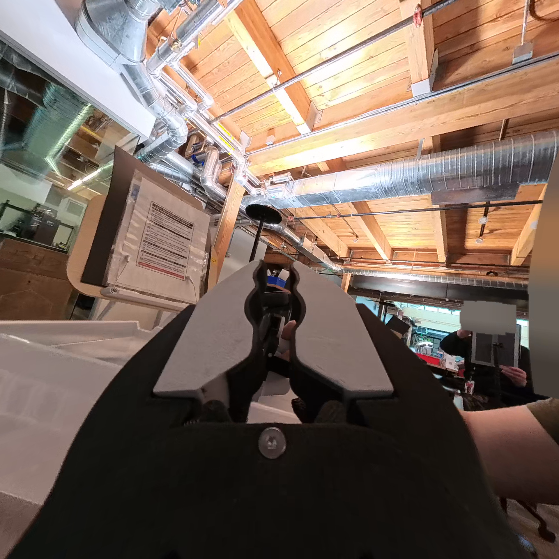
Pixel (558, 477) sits 280 millimeters from the camera.
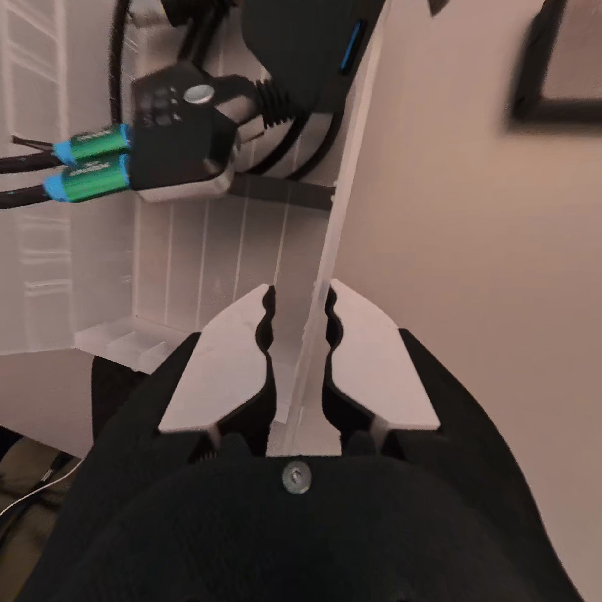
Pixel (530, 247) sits 162 millimeters from the camera.
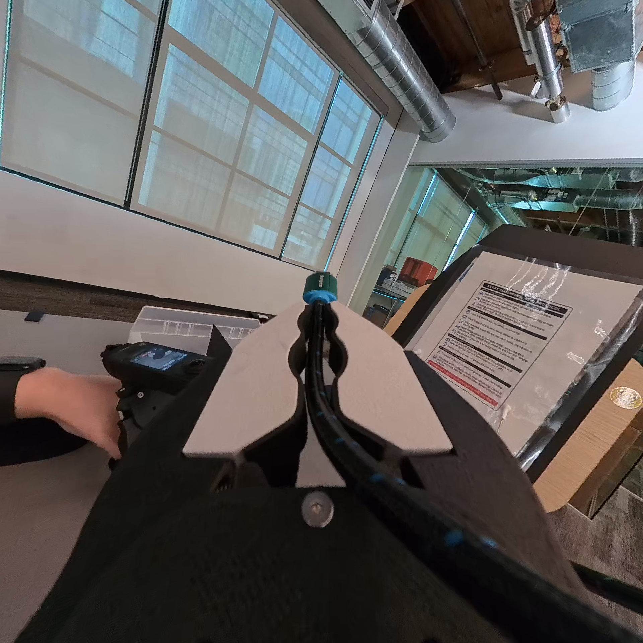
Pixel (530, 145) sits 2385 millimeters from the camera.
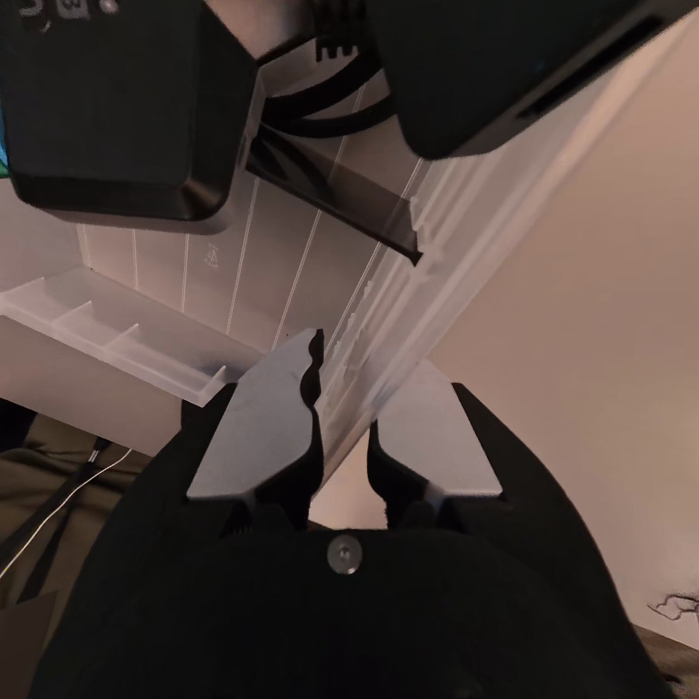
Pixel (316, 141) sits 132 millimeters from the camera.
